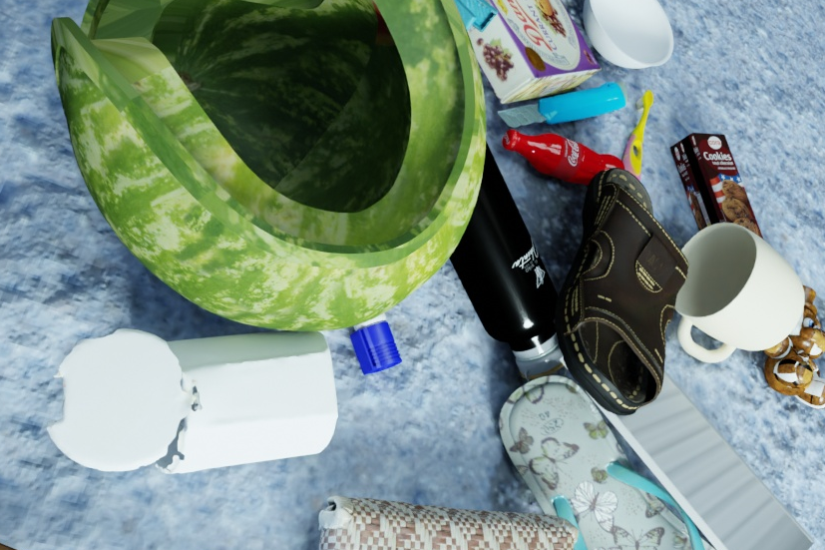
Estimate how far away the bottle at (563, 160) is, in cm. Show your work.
Edge pixels: (508, 129), (623, 168)
Real span across the line of sight ~ 10.6 cm
Span in the image = sqrt((623 - 508)**2 + (168 - 129)**2) = 121 px
Focal length ~ 920 px
Depth = focal length * real span / span in the image = 920 * 10.6 / 121 = 80.6 cm
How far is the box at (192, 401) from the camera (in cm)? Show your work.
Edge pixels: (63, 401), (338, 407)
Real span across the line of sight ~ 15.4 cm
Span in the image = sqrt((338 - 63)**2 + (407 - 401)**2) = 275 px
Depth = focal length * real span / span in the image = 920 * 15.4 / 275 = 51.5 cm
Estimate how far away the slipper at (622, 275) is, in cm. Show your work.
Edge pixels: (641, 181), (594, 399)
Real span across the line of sight ~ 17.0 cm
Span in the image = sqrt((641 - 594)**2 + (399 - 181)**2) = 223 px
Depth = focal length * real span / span in the image = 920 * 17.0 / 223 = 70.1 cm
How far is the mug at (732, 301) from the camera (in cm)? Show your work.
Edge pixels: (720, 223), (720, 362)
Real span across the line of sight ~ 12.5 cm
Span in the image = 362 - 223 = 139 px
Depth = focal length * real span / span in the image = 920 * 12.5 / 139 = 82.7 cm
